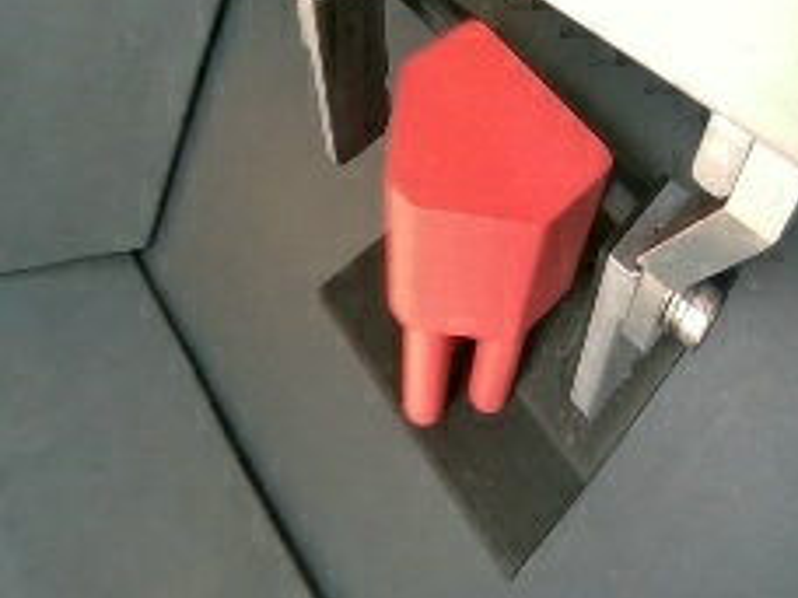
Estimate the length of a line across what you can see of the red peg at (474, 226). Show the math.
Real span ≈ 5.2 cm
Edge pixels: (385, 216), (583, 239)
Span in pixels = √((583 − 385)² + (239 − 216)²) = 199 px
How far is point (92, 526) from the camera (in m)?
0.310
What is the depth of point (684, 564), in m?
0.198
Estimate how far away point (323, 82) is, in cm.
14.9
